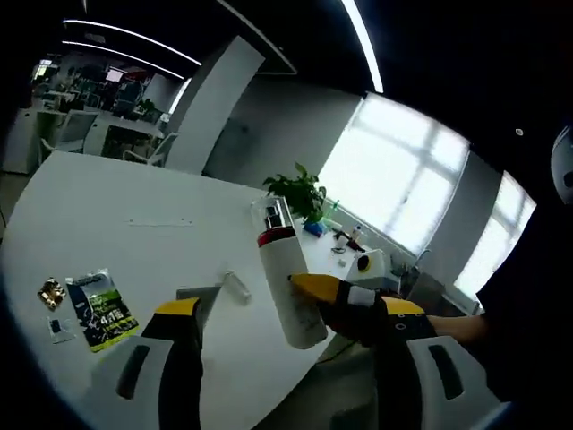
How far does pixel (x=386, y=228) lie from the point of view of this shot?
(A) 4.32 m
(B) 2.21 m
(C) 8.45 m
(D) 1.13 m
B
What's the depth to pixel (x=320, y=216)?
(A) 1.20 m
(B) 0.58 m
A
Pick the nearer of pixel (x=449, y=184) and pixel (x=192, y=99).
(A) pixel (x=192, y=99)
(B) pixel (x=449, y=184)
B
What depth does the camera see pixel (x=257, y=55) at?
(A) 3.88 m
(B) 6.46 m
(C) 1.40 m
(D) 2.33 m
D
